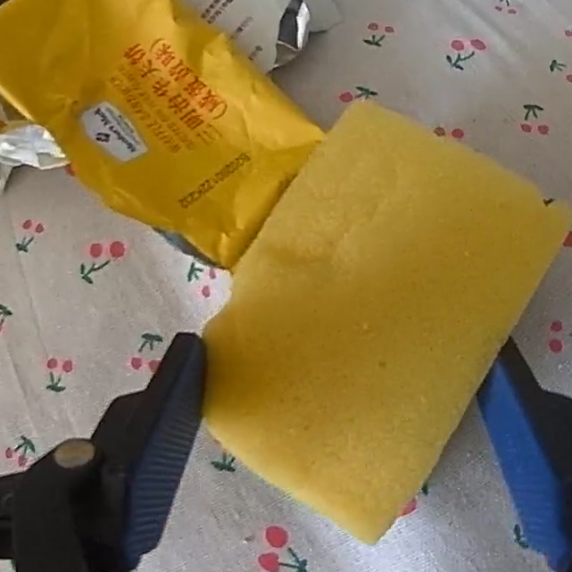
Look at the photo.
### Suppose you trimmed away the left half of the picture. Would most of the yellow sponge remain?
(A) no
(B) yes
B

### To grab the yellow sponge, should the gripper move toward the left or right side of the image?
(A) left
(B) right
B

